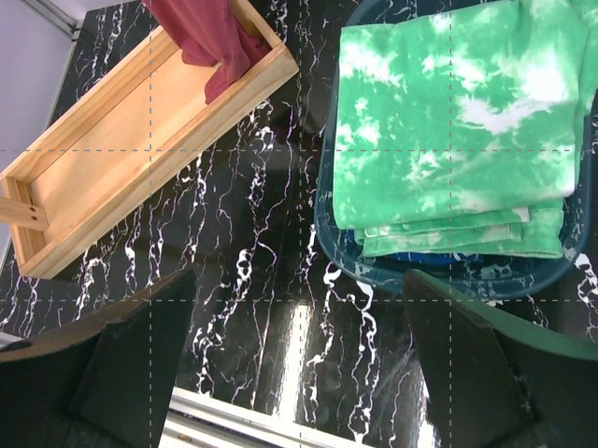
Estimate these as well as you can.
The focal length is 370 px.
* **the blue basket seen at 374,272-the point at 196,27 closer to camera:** The blue basket seen at 374,272
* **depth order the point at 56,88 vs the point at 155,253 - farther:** The point at 56,88
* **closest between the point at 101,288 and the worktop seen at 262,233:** The worktop seen at 262,233
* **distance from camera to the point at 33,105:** 811 mm
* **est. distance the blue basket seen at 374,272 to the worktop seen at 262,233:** 203 mm
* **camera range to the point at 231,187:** 554 mm
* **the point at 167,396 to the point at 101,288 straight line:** 562 mm
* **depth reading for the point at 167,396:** 119 mm
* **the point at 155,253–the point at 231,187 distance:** 162 mm
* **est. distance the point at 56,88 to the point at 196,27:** 554 mm
